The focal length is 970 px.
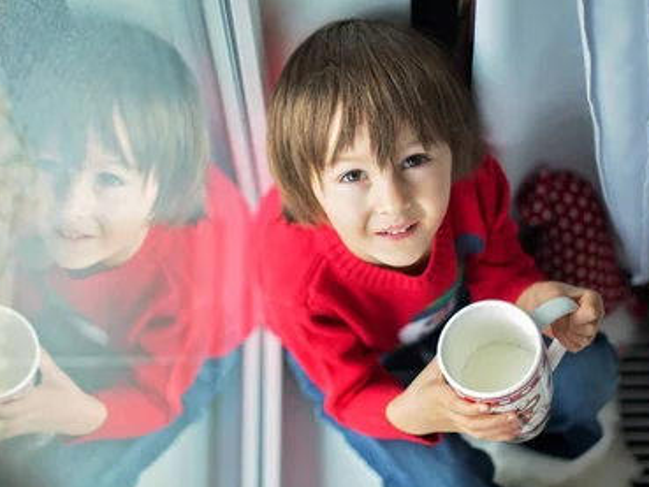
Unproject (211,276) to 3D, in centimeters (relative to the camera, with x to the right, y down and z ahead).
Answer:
(-13, 4, 113)

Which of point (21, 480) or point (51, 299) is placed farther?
point (51, 299)

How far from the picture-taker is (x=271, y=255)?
1.05m

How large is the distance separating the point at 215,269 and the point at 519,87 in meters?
0.41

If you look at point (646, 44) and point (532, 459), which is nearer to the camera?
point (646, 44)

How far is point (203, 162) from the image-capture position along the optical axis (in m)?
1.01

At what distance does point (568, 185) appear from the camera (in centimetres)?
121

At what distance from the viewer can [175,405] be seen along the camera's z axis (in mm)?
987

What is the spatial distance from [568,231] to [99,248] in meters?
0.66

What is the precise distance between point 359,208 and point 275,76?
0.64 feet

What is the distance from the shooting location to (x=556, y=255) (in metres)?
1.23

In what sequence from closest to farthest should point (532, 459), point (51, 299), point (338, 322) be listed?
point (51, 299) < point (338, 322) < point (532, 459)

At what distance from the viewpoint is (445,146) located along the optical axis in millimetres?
944

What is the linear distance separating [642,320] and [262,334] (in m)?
0.52

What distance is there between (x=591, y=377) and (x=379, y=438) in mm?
289

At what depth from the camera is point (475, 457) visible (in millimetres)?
1173

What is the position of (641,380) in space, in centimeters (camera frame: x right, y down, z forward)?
(43, 19, 133)

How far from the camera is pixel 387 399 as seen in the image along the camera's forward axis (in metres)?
1.01

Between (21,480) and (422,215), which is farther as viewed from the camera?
(422,215)

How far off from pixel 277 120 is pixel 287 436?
471 mm

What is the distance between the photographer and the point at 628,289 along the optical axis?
130cm

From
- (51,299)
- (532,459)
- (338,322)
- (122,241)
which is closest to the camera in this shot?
(51,299)

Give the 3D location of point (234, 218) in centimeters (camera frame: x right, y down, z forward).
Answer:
(-11, -3, 119)
